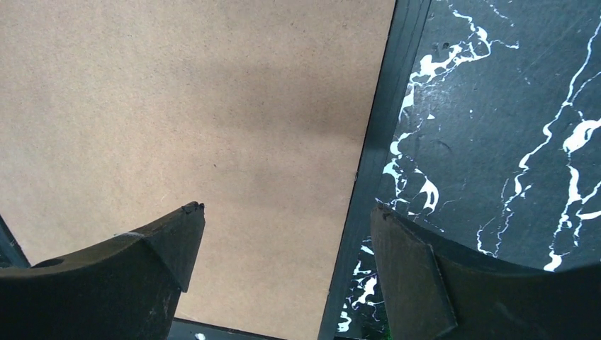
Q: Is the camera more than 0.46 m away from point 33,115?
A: No.
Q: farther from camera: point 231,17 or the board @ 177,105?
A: The board @ 177,105.
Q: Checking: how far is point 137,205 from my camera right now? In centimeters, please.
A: 24.6 cm.
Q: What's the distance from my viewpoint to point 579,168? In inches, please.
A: 7.4 in.
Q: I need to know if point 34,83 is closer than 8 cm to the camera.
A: No.
